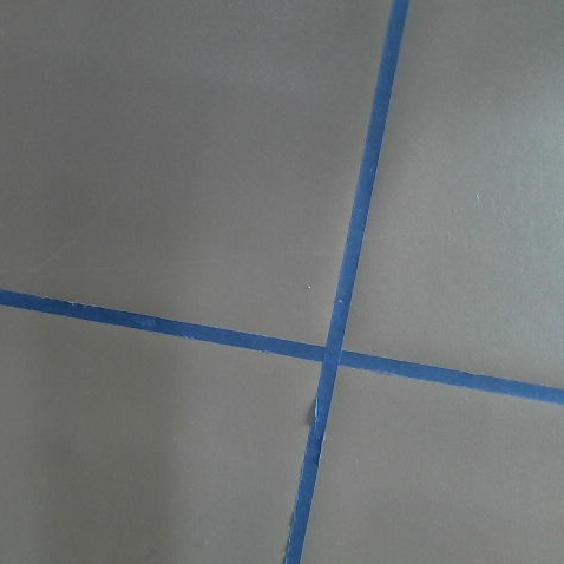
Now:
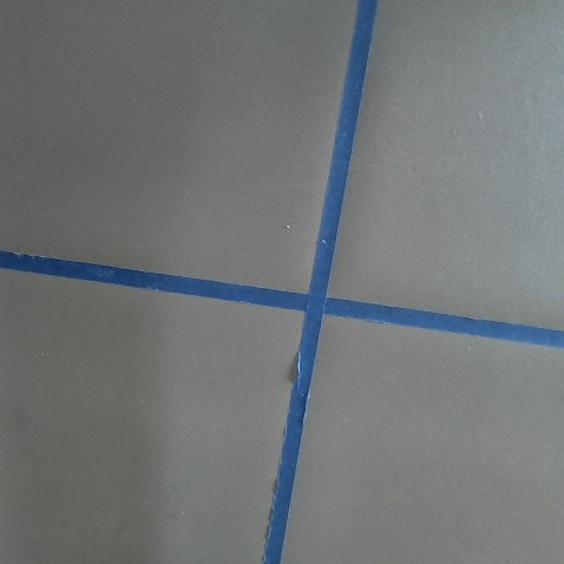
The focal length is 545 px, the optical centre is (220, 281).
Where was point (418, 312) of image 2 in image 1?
[422, 366]
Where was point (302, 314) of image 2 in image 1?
[320, 364]
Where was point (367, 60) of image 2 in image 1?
[380, 148]
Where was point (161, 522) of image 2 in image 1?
[186, 550]
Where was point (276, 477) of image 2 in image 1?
[293, 512]
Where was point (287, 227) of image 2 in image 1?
[308, 287]
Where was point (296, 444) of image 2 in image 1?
[312, 482]
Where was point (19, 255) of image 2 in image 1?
[73, 304]
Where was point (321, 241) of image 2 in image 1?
[338, 300]
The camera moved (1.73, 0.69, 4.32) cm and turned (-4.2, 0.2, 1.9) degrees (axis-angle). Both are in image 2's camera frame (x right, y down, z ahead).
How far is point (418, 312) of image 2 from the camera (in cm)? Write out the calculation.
In image 1: (422, 366)
Lens distortion: small
Corrected for the turn = (422, 366) rotated by (4.2, -0.2, -1.9) degrees = (420, 319)
Parallax in y = 319 − 312 = 7 px, too small to triangulate
Depth ≈ 30.9 cm
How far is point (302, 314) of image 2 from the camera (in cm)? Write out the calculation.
In image 1: (320, 364)
Lens distortion: small
Corrected for the turn = (320, 364) rotated by (4.2, -0.2, -1.9) degrees = (319, 320)
Parallax in x = 319 − 302 = 17 px
Pixels from centre = 319 − 220 = 99 px
Depth = (focal length × move right − pixels from centre × move ahead) / parallax = (545 × 1.73 − 99 × 4.32) / 17 = (942.85 − 427.68) / 17 = 515.17 / 17 = 30.3 cm
